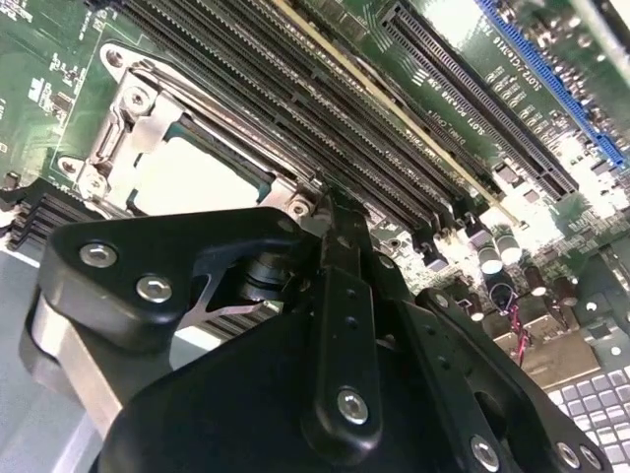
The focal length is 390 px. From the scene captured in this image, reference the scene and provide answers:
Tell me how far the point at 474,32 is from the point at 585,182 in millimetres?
72

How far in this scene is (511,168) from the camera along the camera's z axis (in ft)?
0.46

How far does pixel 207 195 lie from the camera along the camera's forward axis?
153mm

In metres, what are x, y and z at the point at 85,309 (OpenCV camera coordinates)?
(-0.039, 0.013, 0.067)

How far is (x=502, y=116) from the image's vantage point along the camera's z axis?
11.9 cm

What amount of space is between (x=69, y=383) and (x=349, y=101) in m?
0.11

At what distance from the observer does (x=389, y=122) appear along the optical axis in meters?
0.13

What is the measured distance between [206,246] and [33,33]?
10.4 cm

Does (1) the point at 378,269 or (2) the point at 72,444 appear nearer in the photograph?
(1) the point at 378,269

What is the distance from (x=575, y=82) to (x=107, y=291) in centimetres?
10.0

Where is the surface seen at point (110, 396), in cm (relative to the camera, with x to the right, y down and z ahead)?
(-3.2, 2.6, 6.2)

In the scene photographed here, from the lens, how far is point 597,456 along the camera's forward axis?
0.258 ft

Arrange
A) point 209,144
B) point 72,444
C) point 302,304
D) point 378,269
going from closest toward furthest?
point 302,304 → point 378,269 → point 209,144 → point 72,444

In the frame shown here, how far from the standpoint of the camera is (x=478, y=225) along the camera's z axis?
0.14 m

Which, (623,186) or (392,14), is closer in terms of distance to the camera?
(392,14)

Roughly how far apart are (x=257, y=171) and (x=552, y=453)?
11.9 cm

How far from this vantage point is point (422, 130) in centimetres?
13.3

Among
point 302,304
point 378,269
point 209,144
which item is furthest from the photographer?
point 209,144

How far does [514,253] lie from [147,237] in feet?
0.45

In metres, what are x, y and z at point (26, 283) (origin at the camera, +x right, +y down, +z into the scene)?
(-0.138, 0.023, 0.185)

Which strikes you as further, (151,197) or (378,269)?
(151,197)

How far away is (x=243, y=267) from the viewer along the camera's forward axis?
0.11 m

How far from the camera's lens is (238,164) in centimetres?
14.5
